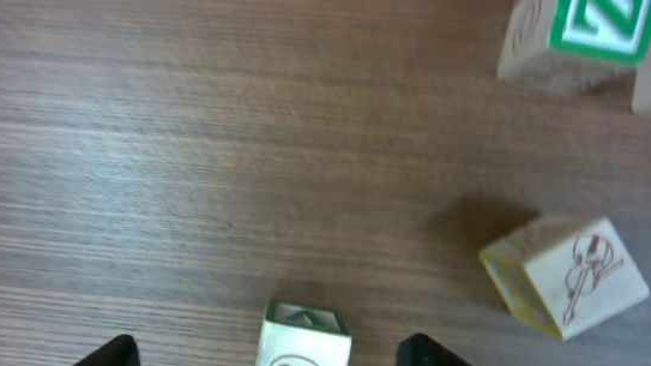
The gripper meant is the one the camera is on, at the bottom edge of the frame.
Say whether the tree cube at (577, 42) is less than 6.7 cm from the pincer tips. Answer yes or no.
No.
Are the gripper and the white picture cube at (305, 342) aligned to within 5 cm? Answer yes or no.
Yes.
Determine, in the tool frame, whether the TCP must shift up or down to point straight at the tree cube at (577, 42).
Up.
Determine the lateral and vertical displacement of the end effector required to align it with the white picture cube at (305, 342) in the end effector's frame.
1.0 cm to the right, then 2.2 cm down.
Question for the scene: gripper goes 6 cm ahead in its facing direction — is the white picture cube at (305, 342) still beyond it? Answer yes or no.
No.
